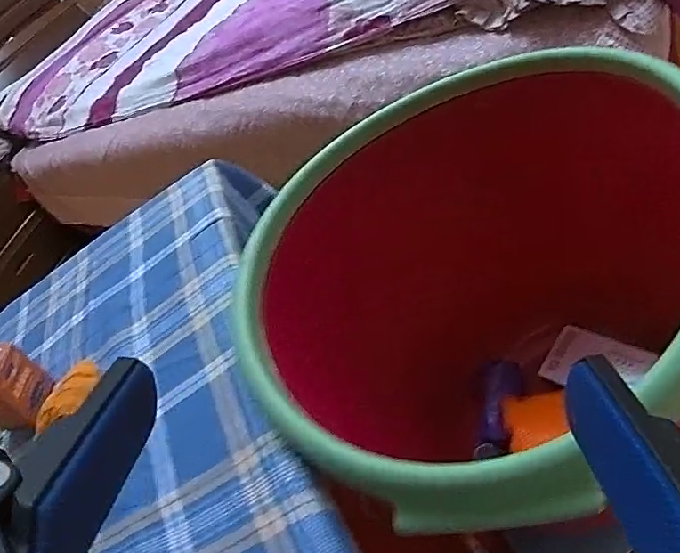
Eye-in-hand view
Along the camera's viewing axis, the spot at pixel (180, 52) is 1136 millimeters out.
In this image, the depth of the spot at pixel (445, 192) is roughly 354 millimeters.
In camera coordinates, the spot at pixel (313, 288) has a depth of 318 millimeters.
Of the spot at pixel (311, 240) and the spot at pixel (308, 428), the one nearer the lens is the spot at pixel (308, 428).
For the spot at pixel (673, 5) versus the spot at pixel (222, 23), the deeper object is the spot at pixel (222, 23).
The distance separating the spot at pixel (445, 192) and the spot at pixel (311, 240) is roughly 99 millimeters.
